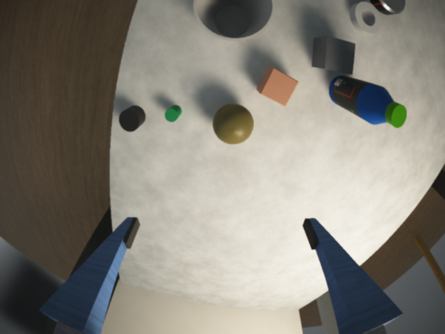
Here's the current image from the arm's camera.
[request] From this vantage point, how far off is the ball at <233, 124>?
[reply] 27.6 cm
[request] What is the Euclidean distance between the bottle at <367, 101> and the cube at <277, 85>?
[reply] 13.0 cm
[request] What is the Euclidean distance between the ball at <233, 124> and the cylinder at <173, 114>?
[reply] 10.1 cm
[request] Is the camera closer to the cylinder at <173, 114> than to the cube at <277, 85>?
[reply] no
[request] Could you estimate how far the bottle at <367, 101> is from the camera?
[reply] 20.0 cm
